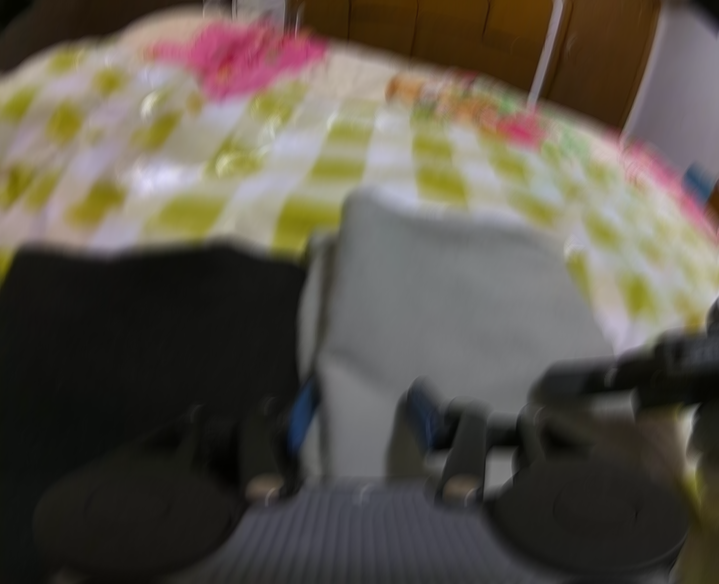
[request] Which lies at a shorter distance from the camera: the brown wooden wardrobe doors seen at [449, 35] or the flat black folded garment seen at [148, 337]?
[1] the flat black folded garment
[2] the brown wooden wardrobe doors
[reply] 1
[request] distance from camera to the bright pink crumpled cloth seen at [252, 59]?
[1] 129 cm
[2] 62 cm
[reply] 2
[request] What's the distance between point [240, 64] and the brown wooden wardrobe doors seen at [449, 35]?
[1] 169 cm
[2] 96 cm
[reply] 1
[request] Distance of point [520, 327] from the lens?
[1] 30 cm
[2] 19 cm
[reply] 2
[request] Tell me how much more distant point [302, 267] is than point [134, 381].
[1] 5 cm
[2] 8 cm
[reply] 2
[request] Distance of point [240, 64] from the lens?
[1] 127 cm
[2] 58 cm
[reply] 2
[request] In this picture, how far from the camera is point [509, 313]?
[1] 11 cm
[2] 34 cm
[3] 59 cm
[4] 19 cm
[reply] 4
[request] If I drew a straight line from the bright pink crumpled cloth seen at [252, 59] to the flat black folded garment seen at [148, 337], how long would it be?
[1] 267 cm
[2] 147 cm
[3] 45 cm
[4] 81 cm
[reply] 4
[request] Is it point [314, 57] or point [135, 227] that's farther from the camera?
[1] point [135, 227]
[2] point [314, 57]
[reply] 2
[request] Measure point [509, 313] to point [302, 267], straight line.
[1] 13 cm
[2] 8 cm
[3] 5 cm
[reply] 1
